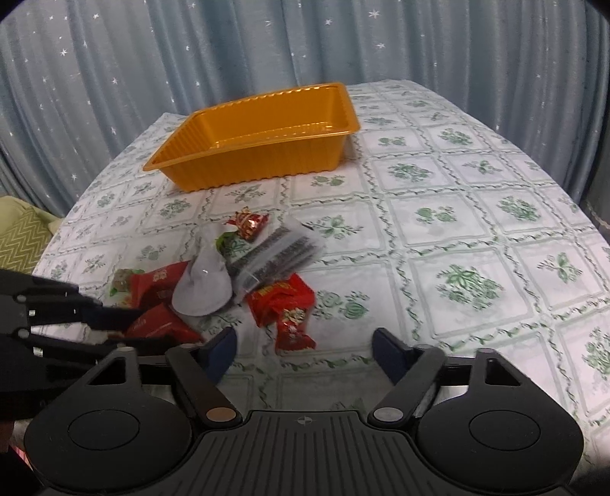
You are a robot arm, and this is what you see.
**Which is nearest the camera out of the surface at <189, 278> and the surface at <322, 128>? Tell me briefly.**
Should be the surface at <189, 278>.

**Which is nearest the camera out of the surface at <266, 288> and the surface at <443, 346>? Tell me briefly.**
Should be the surface at <443, 346>.

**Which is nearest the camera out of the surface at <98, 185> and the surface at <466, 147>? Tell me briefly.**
Should be the surface at <466, 147>.

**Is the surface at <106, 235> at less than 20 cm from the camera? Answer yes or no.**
no

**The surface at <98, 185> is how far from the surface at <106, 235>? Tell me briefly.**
Approximately 26.2 cm.

